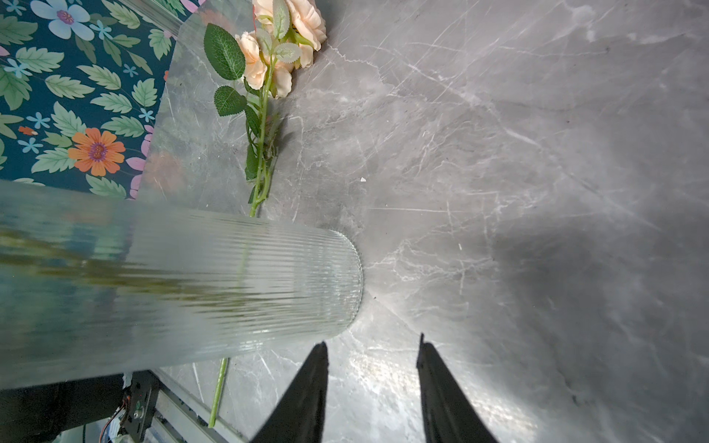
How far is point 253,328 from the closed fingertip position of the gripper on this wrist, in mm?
81

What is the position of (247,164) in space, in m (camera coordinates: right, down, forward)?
(-0.145, -0.056, 0.295)

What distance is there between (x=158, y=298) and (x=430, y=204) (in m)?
0.162

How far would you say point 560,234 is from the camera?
138 mm

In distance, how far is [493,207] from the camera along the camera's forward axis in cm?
15.9

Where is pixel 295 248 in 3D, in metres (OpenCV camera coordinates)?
(-0.050, 0.022, 0.167)

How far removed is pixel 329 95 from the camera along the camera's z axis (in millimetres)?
269

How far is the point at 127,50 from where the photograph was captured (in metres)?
0.634

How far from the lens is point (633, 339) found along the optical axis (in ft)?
0.378

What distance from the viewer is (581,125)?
14.3cm

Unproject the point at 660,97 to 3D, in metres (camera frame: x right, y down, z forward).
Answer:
(0.149, -0.056, 0.126)

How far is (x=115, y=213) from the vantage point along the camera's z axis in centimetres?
11.0

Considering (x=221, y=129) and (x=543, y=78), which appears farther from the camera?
(x=221, y=129)

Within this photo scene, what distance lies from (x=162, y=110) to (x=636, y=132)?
836mm

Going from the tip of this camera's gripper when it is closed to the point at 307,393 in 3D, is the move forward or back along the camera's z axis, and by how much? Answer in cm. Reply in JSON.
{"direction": "back", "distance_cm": 2.7}

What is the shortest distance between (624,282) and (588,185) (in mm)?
49

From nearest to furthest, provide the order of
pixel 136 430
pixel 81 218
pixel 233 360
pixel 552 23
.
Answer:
pixel 81 218 < pixel 552 23 < pixel 233 360 < pixel 136 430

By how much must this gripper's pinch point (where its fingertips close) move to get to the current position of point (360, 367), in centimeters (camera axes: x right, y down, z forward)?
(-0.6, 5.9, 9.3)

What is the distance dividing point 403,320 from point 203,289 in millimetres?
125

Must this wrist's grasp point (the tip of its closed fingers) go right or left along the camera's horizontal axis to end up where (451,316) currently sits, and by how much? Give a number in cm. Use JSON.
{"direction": "right", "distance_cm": 5.3}

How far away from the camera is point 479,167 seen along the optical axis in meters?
0.169

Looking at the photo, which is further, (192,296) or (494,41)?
(494,41)

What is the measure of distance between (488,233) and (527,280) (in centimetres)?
3.2

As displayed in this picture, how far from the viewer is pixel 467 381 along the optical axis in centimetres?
14.8

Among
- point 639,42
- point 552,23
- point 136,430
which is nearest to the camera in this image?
point 639,42

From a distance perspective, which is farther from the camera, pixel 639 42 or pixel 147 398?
pixel 147 398

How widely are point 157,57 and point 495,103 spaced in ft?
2.974
